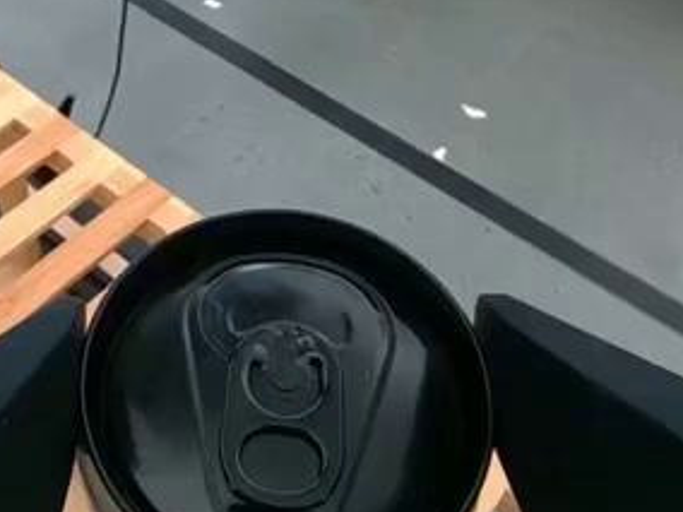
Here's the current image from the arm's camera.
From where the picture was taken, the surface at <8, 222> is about 29 centimeters away.
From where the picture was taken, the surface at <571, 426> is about 9 centimeters away.
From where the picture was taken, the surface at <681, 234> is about 175 centimeters away.
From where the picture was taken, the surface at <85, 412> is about 9 centimeters away.
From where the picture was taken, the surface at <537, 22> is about 214 centimeters away.
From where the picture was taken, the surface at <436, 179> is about 173 centimeters away.
